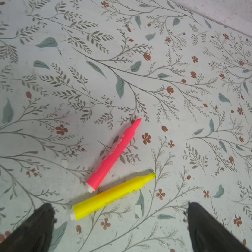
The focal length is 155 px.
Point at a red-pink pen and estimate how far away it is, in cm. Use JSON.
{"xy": [114, 156], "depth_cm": 21.3}
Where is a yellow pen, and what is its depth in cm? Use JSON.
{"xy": [112, 196], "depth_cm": 19.7}
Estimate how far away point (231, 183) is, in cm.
27.3
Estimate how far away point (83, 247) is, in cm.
18.3
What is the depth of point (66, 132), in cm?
21.5
